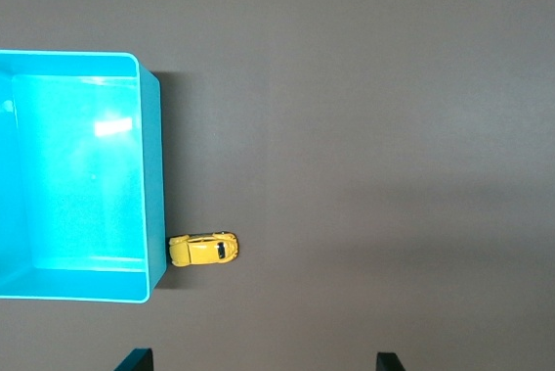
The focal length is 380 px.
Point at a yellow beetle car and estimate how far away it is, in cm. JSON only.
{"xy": [213, 248], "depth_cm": 57.5}
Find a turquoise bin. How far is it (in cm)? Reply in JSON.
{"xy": [69, 208], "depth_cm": 59.6}
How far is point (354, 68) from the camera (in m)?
0.546
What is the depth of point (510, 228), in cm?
59.1
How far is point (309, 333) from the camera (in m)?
0.631
